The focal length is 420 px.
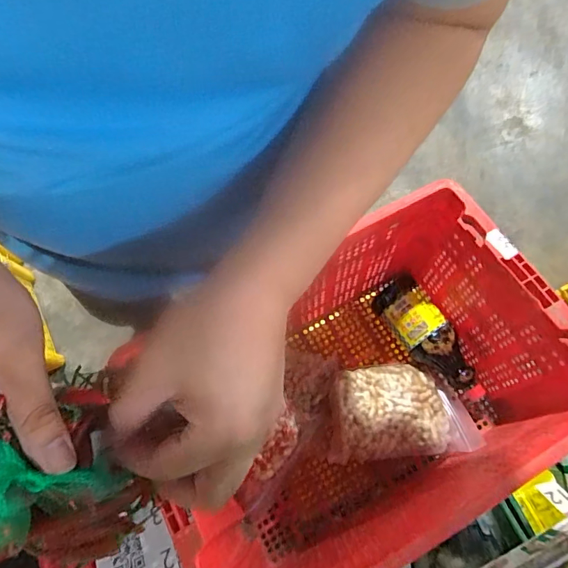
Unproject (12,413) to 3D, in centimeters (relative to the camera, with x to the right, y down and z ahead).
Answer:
(-14.9, 7.2, 23.3)

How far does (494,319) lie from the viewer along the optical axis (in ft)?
2.264

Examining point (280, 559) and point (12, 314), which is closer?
point (12, 314)

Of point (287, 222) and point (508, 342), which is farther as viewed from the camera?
point (508, 342)

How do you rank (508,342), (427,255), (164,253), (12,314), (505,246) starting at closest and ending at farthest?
(12,314)
(164,253)
(505,246)
(508,342)
(427,255)

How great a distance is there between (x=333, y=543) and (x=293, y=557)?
7.2cm

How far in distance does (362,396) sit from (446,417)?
0.533 ft

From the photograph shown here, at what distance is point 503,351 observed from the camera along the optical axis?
70.5cm

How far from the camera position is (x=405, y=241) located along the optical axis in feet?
2.647

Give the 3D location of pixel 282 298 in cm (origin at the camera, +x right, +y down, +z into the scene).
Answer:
(-0.1, 0.9, 25.6)

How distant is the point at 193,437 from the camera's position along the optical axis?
23.5 centimetres

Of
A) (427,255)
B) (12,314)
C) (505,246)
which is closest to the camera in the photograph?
(12,314)

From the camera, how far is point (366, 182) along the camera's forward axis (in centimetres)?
28.0

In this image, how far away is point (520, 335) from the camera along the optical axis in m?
0.637

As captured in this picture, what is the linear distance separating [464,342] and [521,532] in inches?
25.88

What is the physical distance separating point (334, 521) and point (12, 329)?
27.22 inches

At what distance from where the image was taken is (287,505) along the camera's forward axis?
0.783m

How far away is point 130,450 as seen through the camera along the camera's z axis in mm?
256

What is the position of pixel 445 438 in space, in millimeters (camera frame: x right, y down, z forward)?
(286, 274, 747)

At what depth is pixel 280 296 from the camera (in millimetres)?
256

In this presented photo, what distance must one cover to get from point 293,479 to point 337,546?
5.22 inches

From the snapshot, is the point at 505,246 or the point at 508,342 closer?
the point at 505,246

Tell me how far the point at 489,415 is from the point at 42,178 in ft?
2.666
